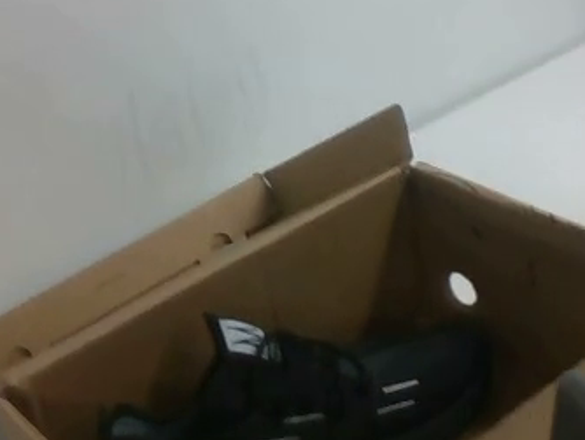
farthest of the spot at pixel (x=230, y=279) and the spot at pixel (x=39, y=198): the spot at pixel (x=39, y=198)
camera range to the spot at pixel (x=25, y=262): 0.844 m
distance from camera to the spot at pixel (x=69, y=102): 0.811 m
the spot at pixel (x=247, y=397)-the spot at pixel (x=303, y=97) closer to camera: the spot at pixel (x=247, y=397)
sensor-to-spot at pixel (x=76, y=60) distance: 0.800 m
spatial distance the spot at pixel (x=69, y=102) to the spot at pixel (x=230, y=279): 0.242 m
